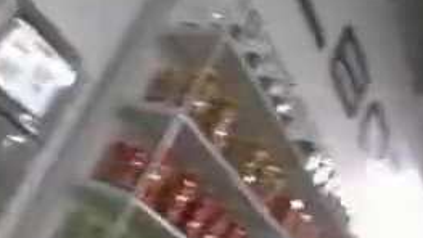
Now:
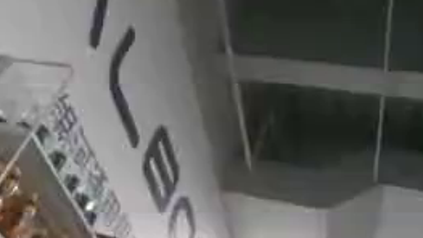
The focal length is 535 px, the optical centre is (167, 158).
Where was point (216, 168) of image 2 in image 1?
[409, 68]
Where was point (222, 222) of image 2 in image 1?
[418, 129]
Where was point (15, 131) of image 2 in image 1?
[210, 33]
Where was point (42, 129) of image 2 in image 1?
[236, 29]
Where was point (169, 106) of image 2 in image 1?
[354, 3]
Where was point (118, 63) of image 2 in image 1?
out of view
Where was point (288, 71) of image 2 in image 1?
out of view
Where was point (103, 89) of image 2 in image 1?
out of view
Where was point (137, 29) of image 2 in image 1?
out of view
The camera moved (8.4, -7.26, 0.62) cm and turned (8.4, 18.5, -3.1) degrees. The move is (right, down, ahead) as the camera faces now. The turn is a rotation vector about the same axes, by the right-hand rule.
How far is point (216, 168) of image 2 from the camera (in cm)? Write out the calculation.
In image 1: (409, 68)
Lens distortion: small
Corrected for the turn = (409, 68) rotated by (-8.4, -18.5, 3.1) degrees = (222, 160)
Shift in y = 160 - 168 = -8 px, too small to triangulate
Estimated depth ≈ 474.7 cm
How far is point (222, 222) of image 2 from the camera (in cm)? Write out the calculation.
In image 1: (418, 129)
Lens distortion: small
Corrected for the turn = (418, 129) rotated by (-8.4, -18.5, 3.1) degrees = (229, 215)
Shift in x = 229 - 222 = 7 px, too small to triangulate
Estimated depth ≈ 515.8 cm
